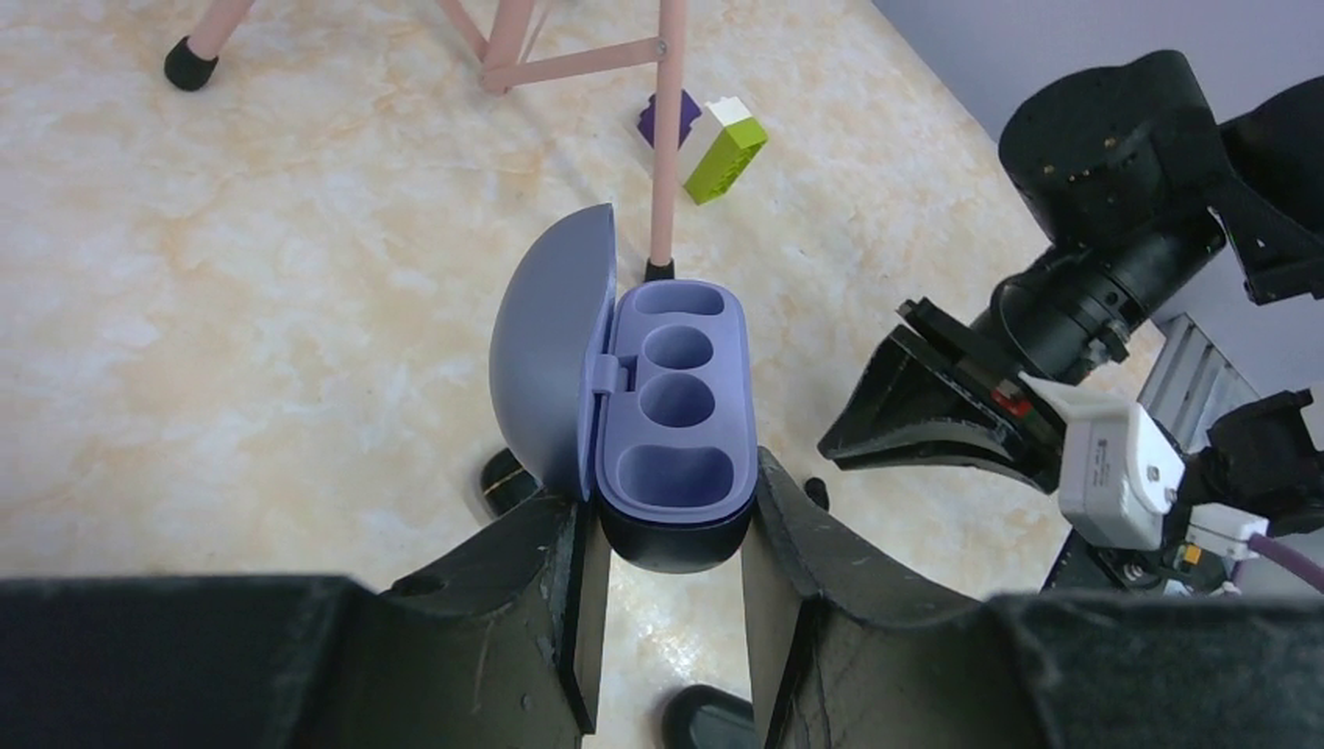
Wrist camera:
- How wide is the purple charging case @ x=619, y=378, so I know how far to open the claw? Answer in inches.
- ~2.0 inches
